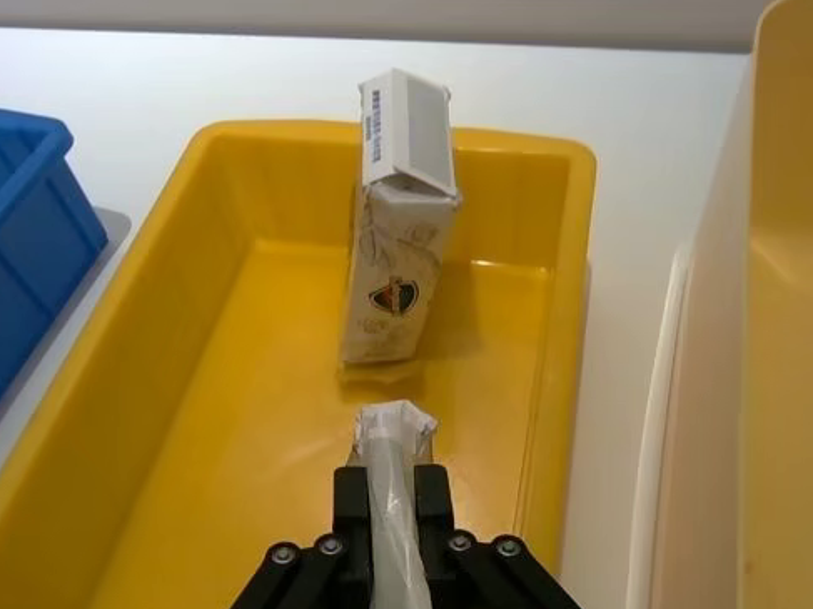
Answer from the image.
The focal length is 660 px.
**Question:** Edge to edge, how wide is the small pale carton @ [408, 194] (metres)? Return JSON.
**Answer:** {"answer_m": 0.033}

